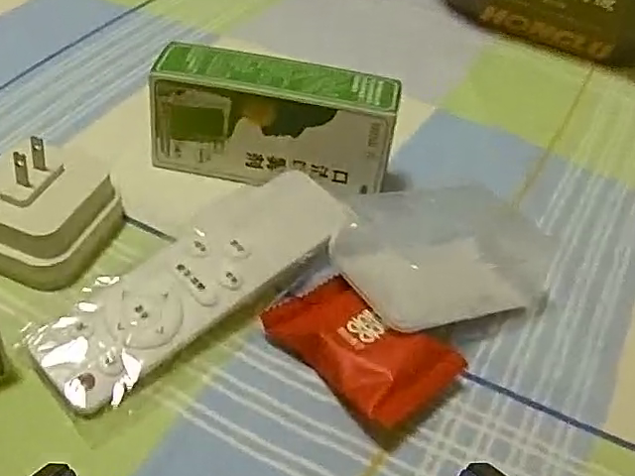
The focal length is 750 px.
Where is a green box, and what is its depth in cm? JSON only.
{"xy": [231, 113], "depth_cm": 33.2}
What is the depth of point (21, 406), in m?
0.264
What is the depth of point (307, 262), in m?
0.312
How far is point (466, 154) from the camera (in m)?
0.386
